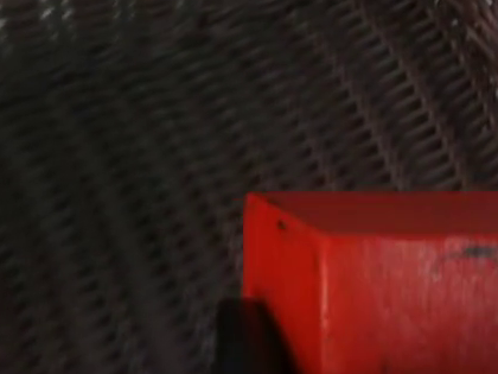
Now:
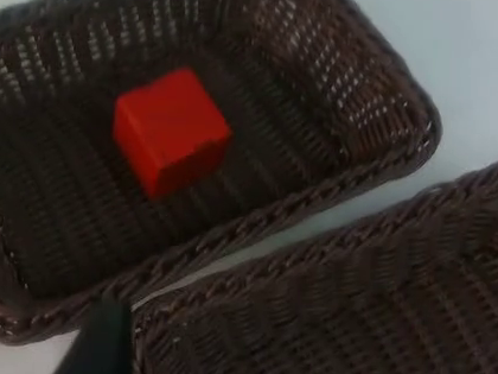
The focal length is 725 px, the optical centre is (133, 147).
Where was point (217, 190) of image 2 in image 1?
hidden
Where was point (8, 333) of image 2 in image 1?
out of view
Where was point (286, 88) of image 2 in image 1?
[488, 96]
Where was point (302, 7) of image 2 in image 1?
out of view
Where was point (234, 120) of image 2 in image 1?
[399, 151]
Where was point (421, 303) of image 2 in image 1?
out of view
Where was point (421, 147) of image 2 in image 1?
out of view
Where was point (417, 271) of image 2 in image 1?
out of view
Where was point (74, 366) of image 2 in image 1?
on the gripper
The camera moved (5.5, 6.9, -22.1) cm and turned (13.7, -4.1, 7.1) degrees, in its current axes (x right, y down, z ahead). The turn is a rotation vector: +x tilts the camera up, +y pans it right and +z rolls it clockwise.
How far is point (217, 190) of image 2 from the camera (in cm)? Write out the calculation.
Same point in image 1: hidden, so can't triangulate
Estimated depth: about 45.1 cm
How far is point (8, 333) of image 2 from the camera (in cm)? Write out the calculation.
Same point in image 1: out of view, so can't triangulate
Estimated depth: about 34.3 cm
